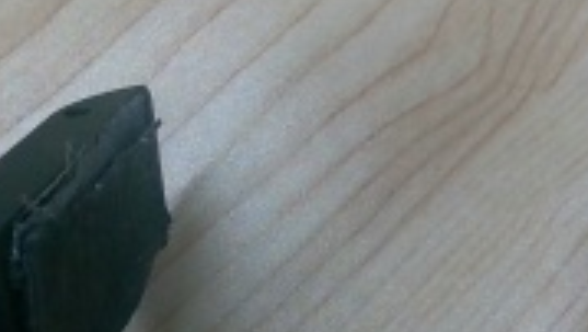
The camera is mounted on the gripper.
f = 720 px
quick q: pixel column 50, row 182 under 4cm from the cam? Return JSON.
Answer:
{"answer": false}
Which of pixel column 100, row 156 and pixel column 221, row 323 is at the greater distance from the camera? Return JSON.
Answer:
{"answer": "pixel column 221, row 323"}
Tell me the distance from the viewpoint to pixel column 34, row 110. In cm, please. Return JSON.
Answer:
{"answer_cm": 12.2}
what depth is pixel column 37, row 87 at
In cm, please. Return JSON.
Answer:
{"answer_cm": 12.3}
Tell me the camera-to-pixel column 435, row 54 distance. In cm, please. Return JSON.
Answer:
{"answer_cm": 11.6}
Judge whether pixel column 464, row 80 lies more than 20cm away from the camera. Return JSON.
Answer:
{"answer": false}
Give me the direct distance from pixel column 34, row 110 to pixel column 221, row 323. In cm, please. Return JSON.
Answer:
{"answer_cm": 4.8}
